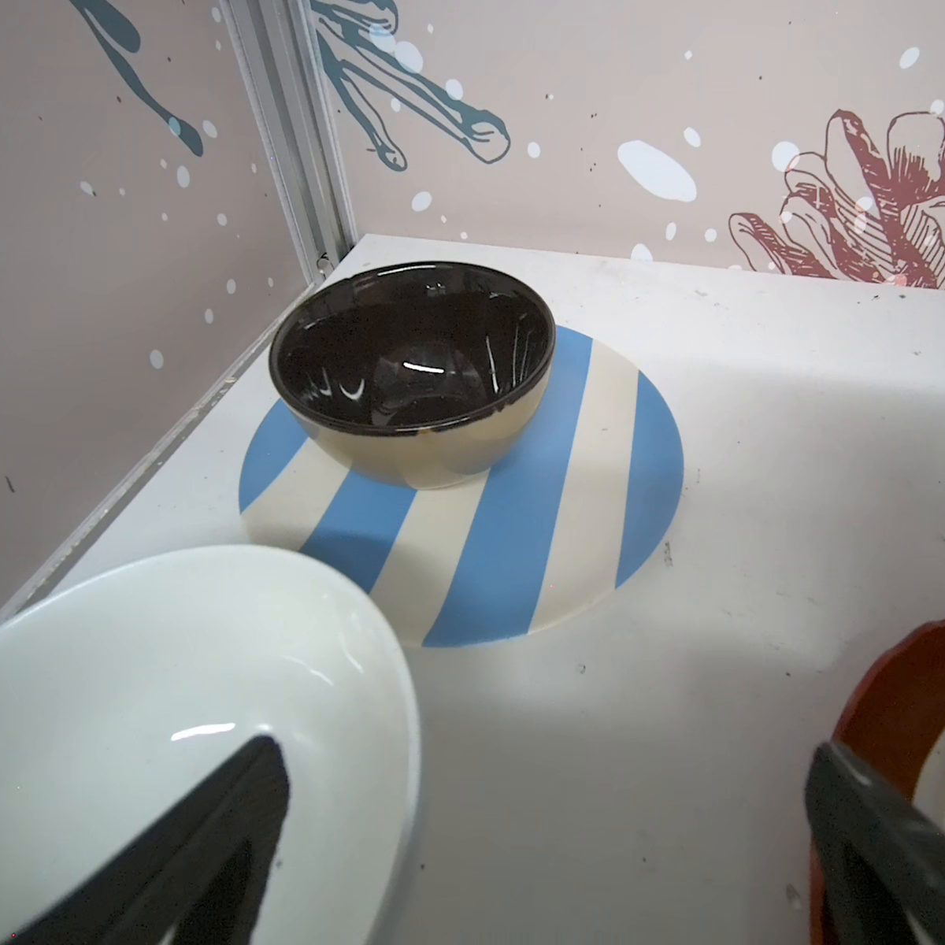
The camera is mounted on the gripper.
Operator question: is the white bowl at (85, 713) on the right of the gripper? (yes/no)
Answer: No.
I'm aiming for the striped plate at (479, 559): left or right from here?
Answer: Left.
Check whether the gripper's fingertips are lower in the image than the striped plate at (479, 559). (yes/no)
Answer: Yes.
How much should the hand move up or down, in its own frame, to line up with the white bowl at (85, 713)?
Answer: 2.4 cm down.
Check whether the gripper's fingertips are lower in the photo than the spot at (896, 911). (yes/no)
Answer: No.
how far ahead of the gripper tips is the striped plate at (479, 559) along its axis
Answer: 11.2 cm.
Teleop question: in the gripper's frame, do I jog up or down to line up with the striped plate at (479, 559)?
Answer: Down.
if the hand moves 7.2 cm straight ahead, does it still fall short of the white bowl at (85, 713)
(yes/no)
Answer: No.
